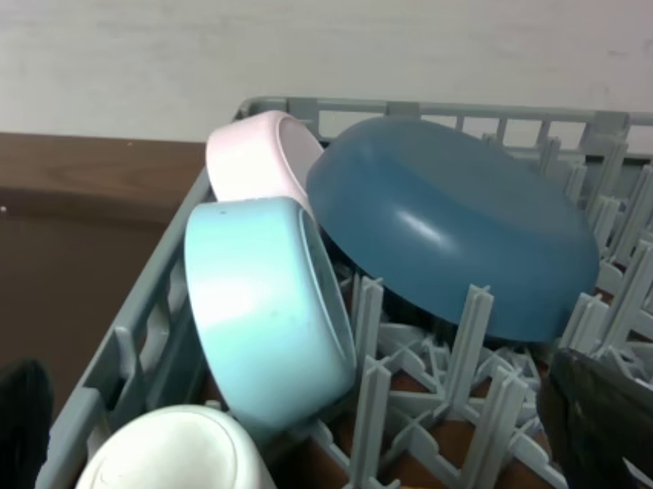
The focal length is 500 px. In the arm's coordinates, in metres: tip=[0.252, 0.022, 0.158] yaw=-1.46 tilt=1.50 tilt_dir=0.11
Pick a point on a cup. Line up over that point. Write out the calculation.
Cup: pixel (178, 454)
Spot straight below the gripper: below the picture
Gap right in the picture ≈ -0.036 m
Gap up in the picture ≈ 0.035 m
Picture right, in the arm's axes = (cos(yaw), sin(yaw)) = (cos(-1.46), sin(-1.46)) = (0.111, -0.994)
Picture up, in the arm's axes = (-sin(yaw), cos(yaw)) = (0.994, 0.111)
Move = gap right × picture right + gap up × picture up = -0.036 × (0.111, -0.994) + 0.035 × (0.994, 0.111) = (0.031, 0.040) m
New position = tip + move = (0.252, 0.022) + (0.031, 0.040) = (0.283, 0.062) m
Distance to move = √(0.031² + 0.040²) = 0.051 m
Lined up already (within 0.02 m)? 0.051 ≥ 0.02, so no
